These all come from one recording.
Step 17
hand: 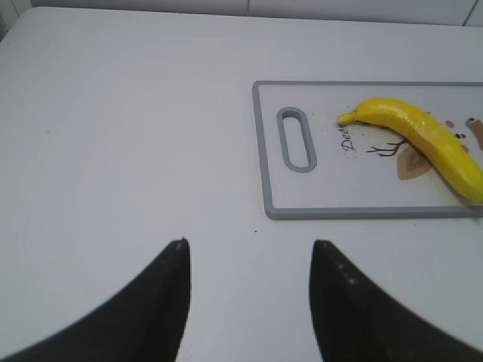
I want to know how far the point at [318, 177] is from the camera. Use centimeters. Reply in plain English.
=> The camera is separated from the point at [318, 177] by 42.7 cm.
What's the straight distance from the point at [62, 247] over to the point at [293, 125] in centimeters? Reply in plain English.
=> Measured in 3D, the distance from the point at [62, 247] to the point at [293, 125] is 30.1 cm.
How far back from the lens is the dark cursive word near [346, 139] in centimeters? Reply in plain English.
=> The distance from the camera to the dark cursive word near [346, 139] comes out to 46.6 cm.
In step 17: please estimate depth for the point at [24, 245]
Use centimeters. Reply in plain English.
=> The point at [24, 245] is at a depth of 36.4 cm.
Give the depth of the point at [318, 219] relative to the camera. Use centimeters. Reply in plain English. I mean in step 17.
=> Along the camera's viewing axis, the point at [318, 219] is 39.8 cm out.
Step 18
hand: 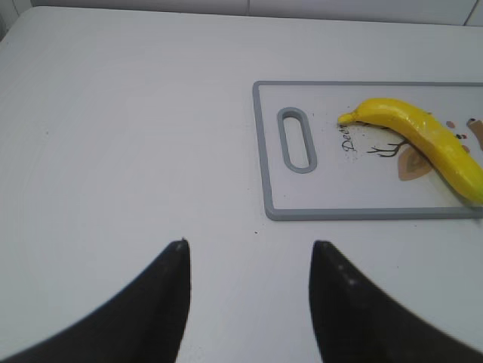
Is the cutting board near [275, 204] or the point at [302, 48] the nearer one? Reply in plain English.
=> In this photo, of the cutting board near [275, 204] and the point at [302, 48], the one closer to the camera is the cutting board near [275, 204].
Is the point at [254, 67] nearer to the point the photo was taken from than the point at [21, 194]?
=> no
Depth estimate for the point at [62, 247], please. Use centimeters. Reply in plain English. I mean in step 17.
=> The image puts the point at [62, 247] at a depth of 36.5 cm.
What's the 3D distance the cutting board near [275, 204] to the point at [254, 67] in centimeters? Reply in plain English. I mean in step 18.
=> The real-world distance between the cutting board near [275, 204] and the point at [254, 67] is approximately 25.3 cm.
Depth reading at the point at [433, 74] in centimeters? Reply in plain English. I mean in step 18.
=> The distance from the camera to the point at [433, 74] is 56.6 cm.
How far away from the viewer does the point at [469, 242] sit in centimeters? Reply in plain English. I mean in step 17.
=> The depth of the point at [469, 242] is 39.0 cm.
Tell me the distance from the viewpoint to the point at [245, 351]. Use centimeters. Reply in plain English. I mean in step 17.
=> The point at [245, 351] appears at a camera distance of 31.3 cm.
